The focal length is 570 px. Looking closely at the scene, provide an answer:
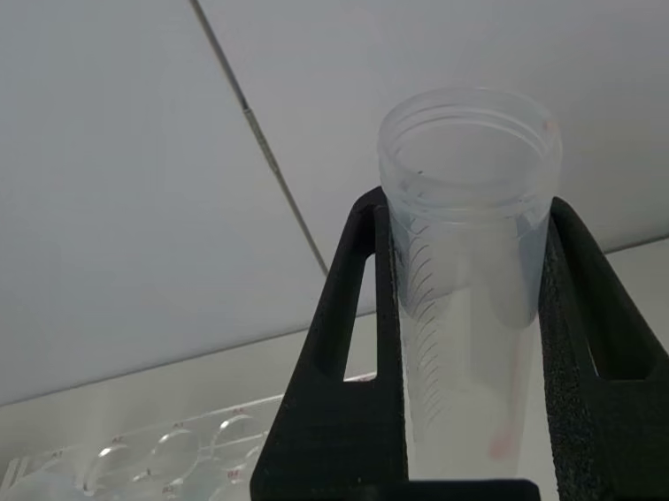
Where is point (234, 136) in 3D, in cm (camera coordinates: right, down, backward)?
(-5.6, -6.6, -33.5)

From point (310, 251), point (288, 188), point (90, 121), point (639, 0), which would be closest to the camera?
point (639, 0)

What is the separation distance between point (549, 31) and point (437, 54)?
0.06m

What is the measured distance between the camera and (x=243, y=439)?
0.41 metres

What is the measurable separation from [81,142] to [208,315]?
165 mm

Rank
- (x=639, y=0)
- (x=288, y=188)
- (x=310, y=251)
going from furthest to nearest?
(x=310, y=251) > (x=288, y=188) > (x=639, y=0)

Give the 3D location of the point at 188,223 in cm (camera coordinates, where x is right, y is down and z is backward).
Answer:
(-9.2, -1.8, -38.2)

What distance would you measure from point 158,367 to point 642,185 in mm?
400

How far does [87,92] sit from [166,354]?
0.769ft

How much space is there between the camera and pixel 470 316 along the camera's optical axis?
11.7 centimetres

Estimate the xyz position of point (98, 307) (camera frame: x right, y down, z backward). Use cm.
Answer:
(-16.4, 4.0, -43.4)

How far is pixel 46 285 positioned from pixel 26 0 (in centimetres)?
20.1

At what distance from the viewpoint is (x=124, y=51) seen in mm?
297

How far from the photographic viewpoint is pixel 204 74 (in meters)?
0.31

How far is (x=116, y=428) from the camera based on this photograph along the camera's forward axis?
1.514 feet

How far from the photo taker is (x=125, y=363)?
48.3 cm

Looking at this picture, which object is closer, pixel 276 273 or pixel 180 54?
pixel 180 54

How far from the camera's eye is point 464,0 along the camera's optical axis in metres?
0.28

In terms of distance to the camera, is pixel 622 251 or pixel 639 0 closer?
pixel 639 0

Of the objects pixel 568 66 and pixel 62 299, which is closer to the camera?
pixel 568 66

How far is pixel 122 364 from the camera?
0.48 meters

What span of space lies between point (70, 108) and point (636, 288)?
38.7 centimetres

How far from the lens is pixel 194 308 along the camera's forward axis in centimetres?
44.2
